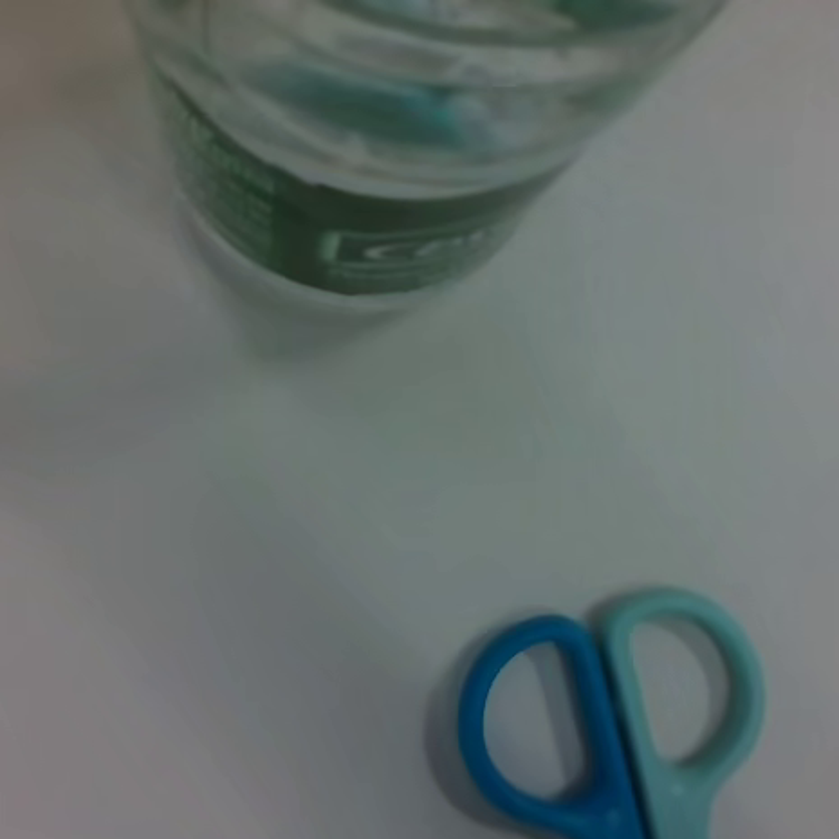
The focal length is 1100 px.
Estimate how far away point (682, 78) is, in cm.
19.9
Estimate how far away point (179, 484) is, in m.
0.19
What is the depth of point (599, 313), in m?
0.20
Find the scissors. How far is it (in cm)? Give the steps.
Position in the image: (639, 812)
Endpoints: (459, 728), (760, 728)
Apparent size = 760 - 459 = 301 px
Real size ≈ 5.3 cm
Distance = focal length × real size / apparent size = 1100 × 5.3 / 301 = 19.4 cm
